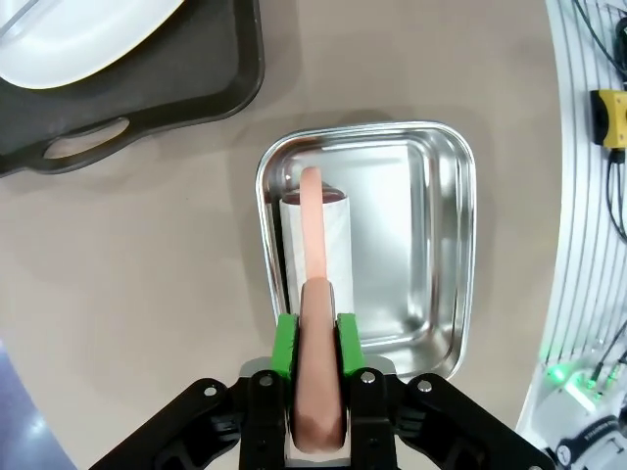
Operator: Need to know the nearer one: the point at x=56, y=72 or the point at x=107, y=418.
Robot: The point at x=56, y=72
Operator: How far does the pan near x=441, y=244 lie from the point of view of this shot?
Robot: 0.249 meters
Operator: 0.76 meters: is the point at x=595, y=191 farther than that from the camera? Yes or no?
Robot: No
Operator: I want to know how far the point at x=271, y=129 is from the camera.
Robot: 0.237 meters
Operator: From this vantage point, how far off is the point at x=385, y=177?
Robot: 0.247 meters
